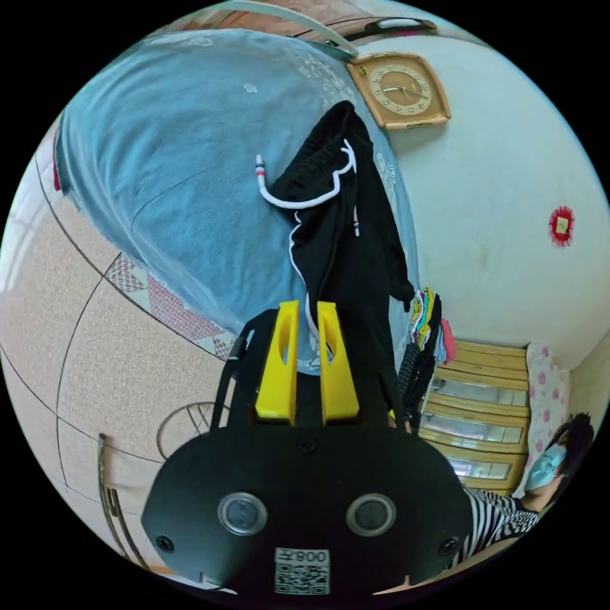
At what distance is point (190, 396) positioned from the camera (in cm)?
70.0

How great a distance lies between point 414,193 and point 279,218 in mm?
1061

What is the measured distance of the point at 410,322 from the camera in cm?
113.0

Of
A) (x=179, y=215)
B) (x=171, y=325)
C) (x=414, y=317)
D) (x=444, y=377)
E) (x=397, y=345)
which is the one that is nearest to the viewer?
(x=179, y=215)

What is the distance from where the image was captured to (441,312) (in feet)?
3.804

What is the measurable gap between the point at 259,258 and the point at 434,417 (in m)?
2.130

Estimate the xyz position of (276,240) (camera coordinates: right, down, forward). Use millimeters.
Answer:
(-43, -92, 218)

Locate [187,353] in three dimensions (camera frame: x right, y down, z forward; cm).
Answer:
(-54.8, 18.9, 68.5)

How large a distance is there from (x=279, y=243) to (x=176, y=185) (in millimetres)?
141

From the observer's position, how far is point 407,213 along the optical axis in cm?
83.2

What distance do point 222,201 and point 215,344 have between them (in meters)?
0.762

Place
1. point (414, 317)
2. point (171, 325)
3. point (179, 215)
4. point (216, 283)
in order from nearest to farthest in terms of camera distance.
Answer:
point (179, 215)
point (216, 283)
point (171, 325)
point (414, 317)

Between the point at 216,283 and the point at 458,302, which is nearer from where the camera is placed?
the point at 216,283

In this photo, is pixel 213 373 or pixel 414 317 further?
pixel 414 317

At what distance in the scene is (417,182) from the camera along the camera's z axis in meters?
0.742

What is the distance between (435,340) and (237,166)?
5.317 feet

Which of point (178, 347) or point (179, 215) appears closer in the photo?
point (179, 215)

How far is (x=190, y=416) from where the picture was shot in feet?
2.267

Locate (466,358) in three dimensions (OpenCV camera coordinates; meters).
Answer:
(1.774, 0.529, 1.503)

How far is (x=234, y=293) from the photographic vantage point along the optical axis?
0.661 feet

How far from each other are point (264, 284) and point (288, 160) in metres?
0.183

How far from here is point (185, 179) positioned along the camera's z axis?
12.0 centimetres

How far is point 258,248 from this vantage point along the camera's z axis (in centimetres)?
20.3
